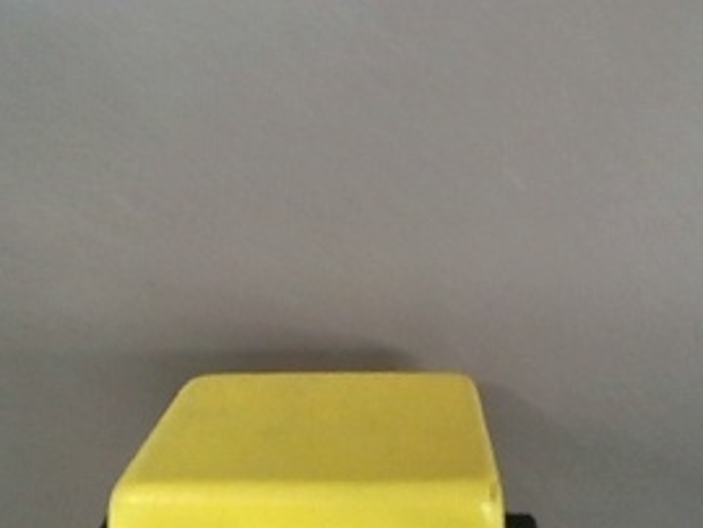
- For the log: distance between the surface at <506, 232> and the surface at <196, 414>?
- Just about 0.065 metres.
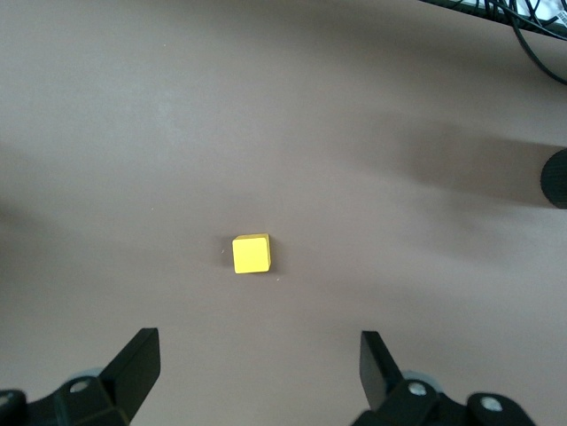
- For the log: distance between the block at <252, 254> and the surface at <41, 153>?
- Just about 0.381 metres.
